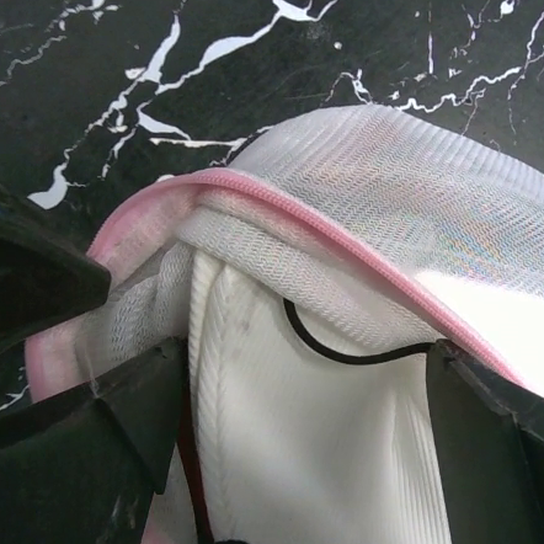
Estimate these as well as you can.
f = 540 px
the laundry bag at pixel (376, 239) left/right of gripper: Right.
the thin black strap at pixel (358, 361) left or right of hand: Right.
